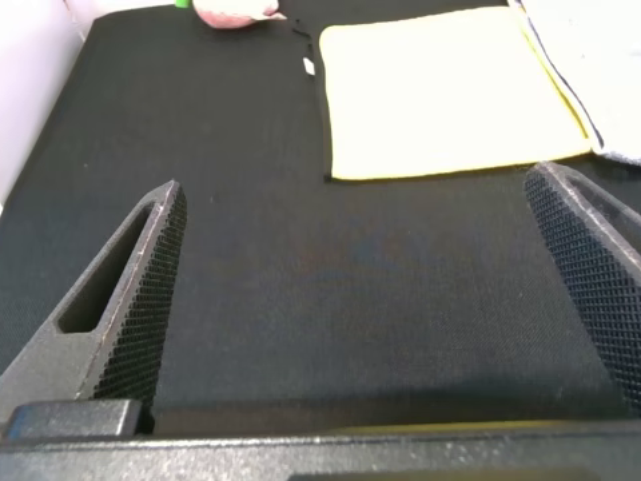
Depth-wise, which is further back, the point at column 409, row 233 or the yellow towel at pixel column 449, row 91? the yellow towel at pixel column 449, row 91
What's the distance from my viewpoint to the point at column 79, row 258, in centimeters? roughly 36 centimeters
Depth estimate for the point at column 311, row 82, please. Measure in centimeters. roughly 50 centimeters
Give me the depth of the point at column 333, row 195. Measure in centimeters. roughly 40 centimeters
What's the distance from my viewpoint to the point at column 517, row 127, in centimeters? roughly 45 centimeters
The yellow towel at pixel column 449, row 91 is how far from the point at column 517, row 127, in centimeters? roughly 8 centimeters
